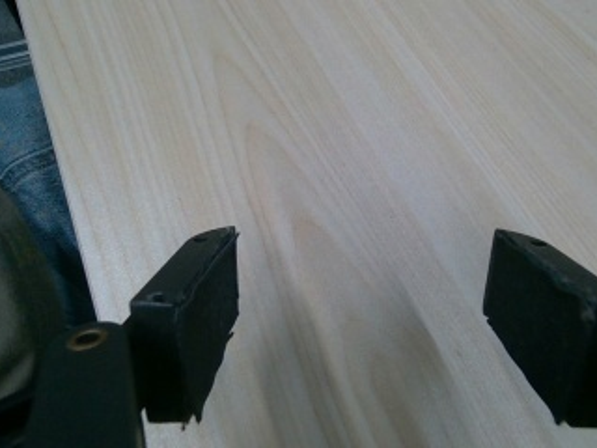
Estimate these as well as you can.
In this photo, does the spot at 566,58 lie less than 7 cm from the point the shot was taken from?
No
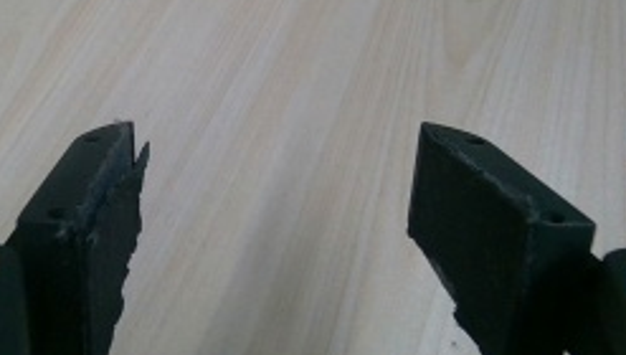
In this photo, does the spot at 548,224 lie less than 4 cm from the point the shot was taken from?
No
